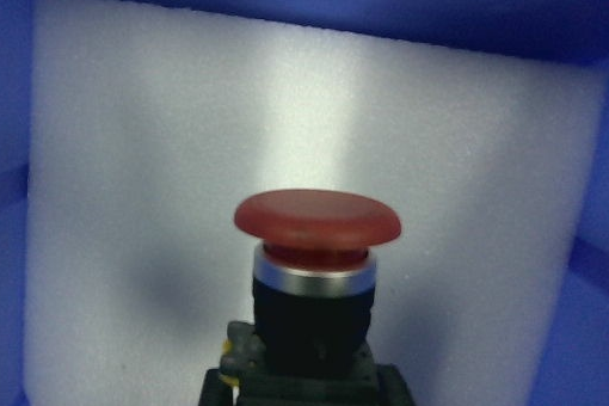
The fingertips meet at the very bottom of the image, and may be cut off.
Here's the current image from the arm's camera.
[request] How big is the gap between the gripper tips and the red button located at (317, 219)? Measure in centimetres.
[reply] Approx. 6.1 centimetres.
